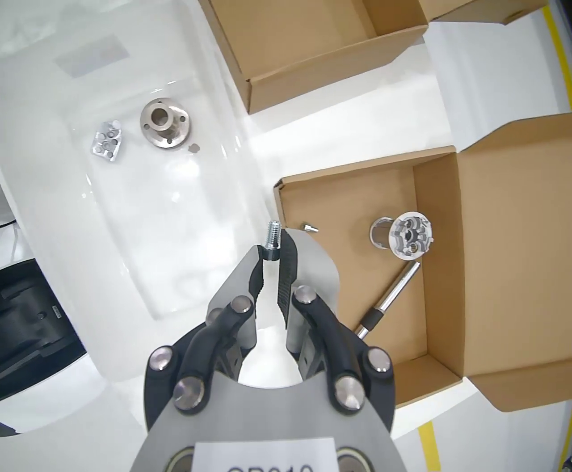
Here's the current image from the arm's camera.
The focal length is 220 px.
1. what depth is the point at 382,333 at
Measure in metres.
Estimated at 0.322 m.
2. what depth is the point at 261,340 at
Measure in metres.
Estimated at 0.305 m.
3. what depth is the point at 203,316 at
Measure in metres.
Estimated at 0.289 m.
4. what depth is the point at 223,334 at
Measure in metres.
Estimated at 0.076 m.
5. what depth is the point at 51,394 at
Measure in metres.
Estimated at 0.508 m.
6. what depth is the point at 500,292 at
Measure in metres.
Estimated at 0.253 m.
